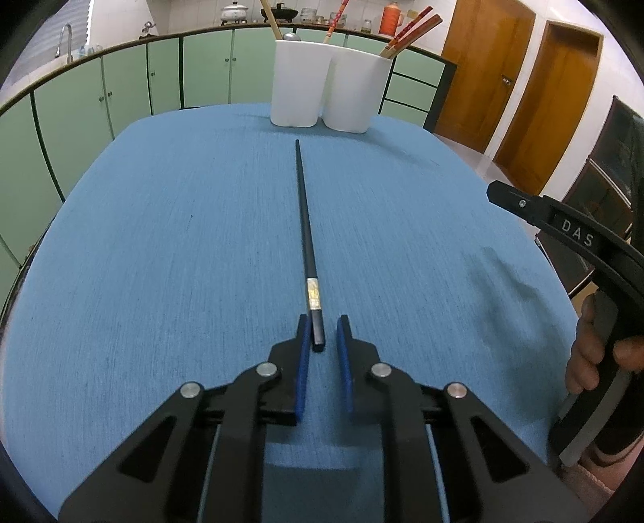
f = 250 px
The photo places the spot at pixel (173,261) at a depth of 13.9 cm.
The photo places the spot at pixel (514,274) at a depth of 18.5 cm.
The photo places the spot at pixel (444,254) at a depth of 18.2 cm.
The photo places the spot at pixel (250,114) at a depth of 31.9 cm.
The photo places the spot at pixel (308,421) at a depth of 9.7 cm.
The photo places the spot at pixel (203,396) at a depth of 6.1 cm.
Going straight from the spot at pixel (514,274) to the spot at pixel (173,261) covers 28.3 cm.
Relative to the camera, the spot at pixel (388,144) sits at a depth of 31.0 cm.
